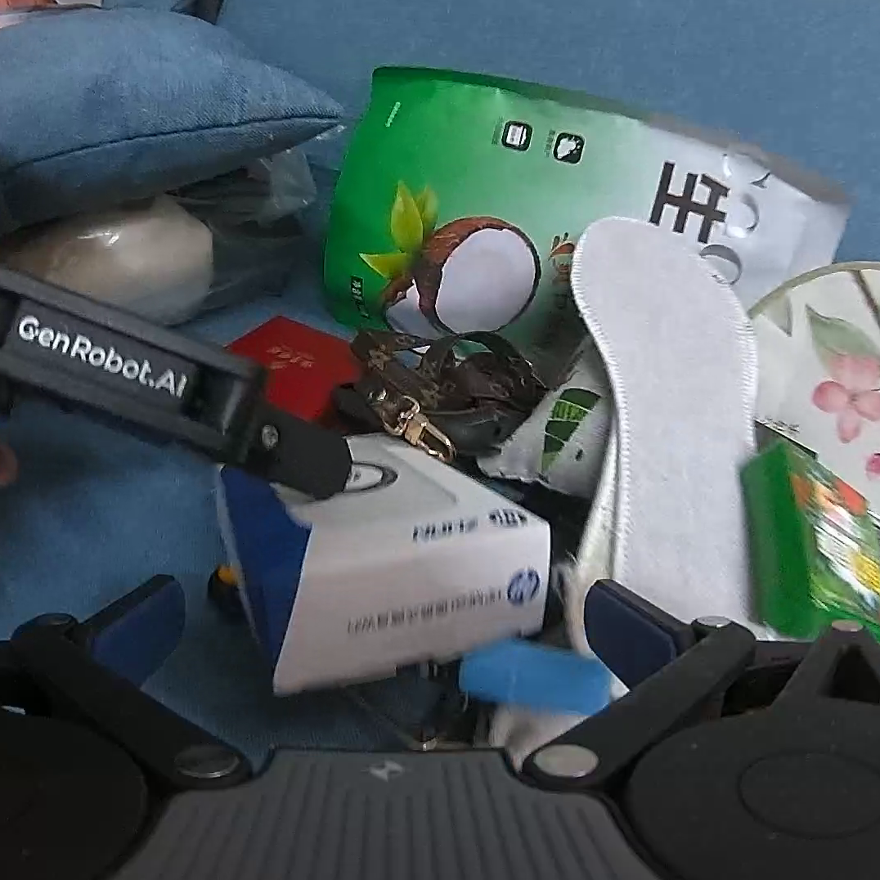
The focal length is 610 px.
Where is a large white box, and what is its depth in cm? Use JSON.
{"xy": [416, 563], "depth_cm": 13.8}
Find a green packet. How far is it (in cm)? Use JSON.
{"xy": [816, 549], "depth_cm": 14.5}
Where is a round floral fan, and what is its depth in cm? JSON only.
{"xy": [879, 368], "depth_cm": 23.9}
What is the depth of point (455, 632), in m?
0.15
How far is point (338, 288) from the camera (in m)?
0.38
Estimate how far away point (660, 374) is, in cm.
21.0
